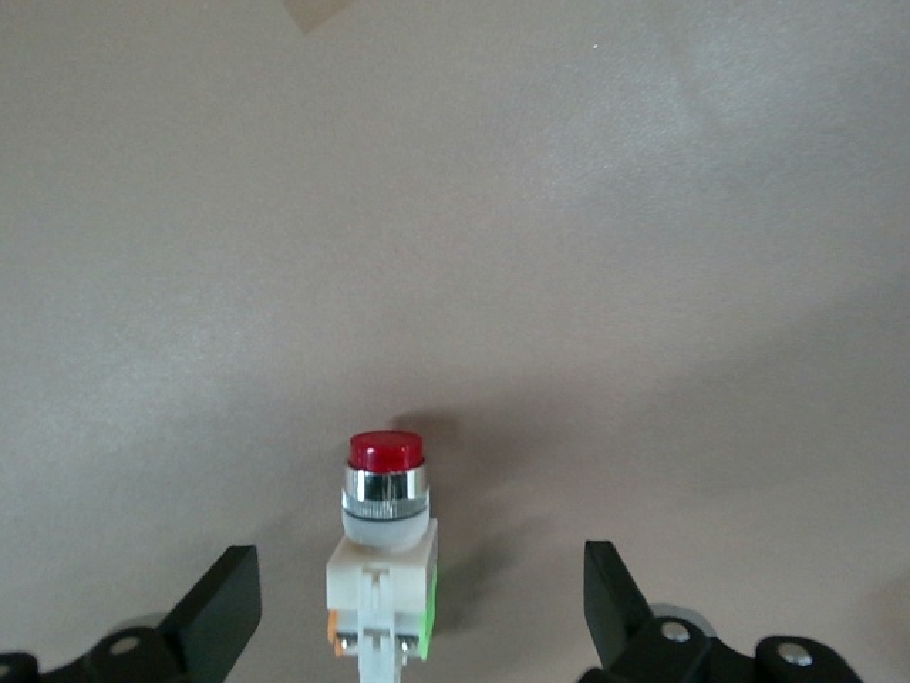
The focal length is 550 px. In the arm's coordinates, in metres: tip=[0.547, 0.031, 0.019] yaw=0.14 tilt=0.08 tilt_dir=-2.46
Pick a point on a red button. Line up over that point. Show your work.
Red button: pixel (384, 548)
Where the gripper would land: (427, 545)
Gap right in the picture: about -0.012 m
Gap up in the picture: about 0.001 m
Picture right, in the arm's axes = (cos(yaw), sin(yaw)) = (cos(0.14), sin(0.14)) = (0.990, 0.140)
Picture up, in the arm's axes = (-sin(yaw), cos(yaw)) = (-0.140, 0.990)
Move = gap right * picture right + gap up * picture up = -0.012 * (0.990, 0.140) + 0.001 * (-0.140, 0.990) = (-0.012, -0.001) m
Goal = tip + move = (0.547, 0.031) + (-0.012, -0.001) = (0.535, 0.030) m
Length of the move = sqrt((-0.012)^2 + (-0.001)^2) = 0.012 m
Lined up already (within 0.02 m)? 0.012 < 0.02, so yes
